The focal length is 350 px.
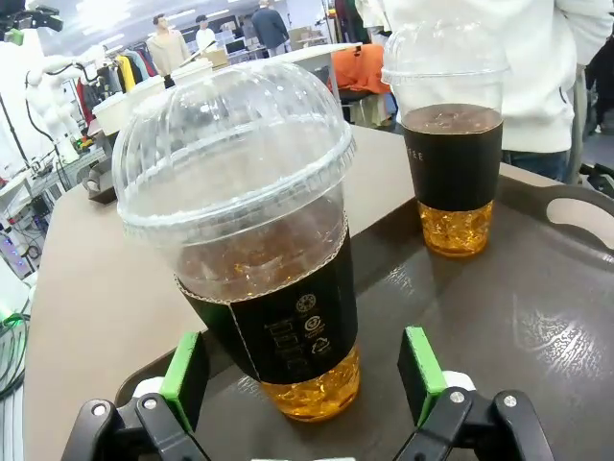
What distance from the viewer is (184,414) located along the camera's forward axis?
9.4cm

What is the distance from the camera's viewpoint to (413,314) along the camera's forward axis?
0.759 feet

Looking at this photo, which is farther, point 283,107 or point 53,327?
point 53,327

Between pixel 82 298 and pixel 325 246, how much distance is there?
0.37m

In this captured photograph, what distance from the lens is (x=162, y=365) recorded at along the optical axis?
21.4cm

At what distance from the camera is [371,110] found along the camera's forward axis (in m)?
2.81

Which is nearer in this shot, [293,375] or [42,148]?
[293,375]

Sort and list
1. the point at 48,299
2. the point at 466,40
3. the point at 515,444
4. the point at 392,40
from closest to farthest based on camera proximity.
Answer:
the point at 515,444 → the point at 466,40 → the point at 392,40 → the point at 48,299

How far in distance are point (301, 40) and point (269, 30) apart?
832 millimetres

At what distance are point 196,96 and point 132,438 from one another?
0.332 ft

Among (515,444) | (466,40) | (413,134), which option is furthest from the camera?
(413,134)

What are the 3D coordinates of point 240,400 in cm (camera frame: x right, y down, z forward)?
(-4.4, 10.4, 20.6)

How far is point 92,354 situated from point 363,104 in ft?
9.41

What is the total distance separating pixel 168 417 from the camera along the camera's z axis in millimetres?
80

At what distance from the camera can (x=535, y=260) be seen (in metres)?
0.24

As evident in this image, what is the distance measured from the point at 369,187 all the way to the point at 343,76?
9.099ft

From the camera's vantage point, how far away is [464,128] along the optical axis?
0.20m

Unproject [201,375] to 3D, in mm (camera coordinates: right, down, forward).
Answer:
(-41, 52, 124)

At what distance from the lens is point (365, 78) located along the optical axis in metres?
2.70

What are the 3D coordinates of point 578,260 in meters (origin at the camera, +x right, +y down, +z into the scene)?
(0.222, 0.017, 0.223)

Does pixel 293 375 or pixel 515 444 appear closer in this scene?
pixel 515 444

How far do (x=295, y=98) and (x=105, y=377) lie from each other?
10.85 inches

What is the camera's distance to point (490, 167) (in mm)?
216
